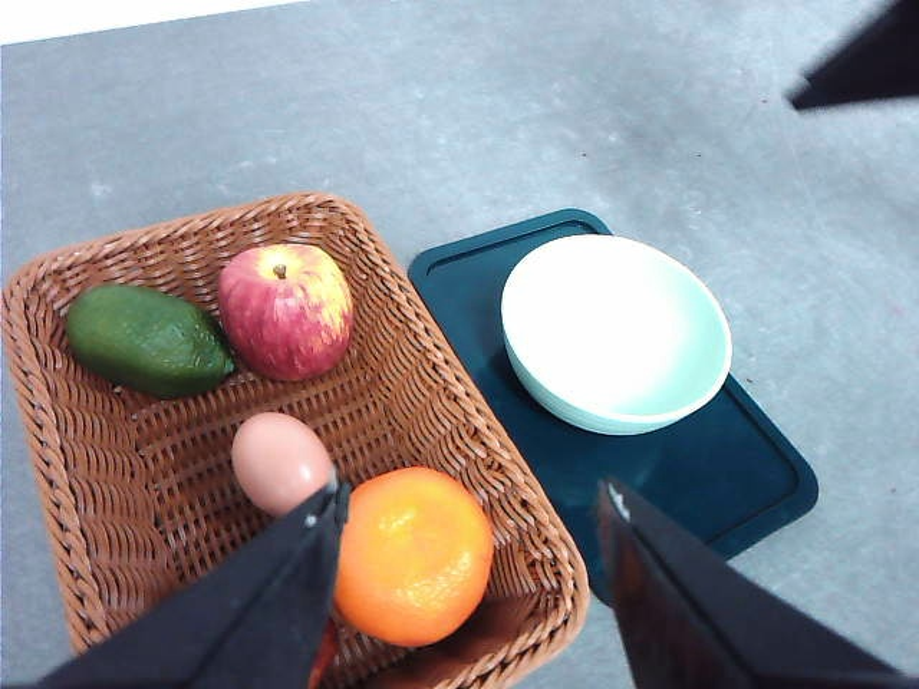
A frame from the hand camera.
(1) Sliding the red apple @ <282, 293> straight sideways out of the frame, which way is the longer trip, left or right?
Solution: Right.
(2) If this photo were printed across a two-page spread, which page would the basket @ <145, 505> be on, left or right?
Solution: Left.
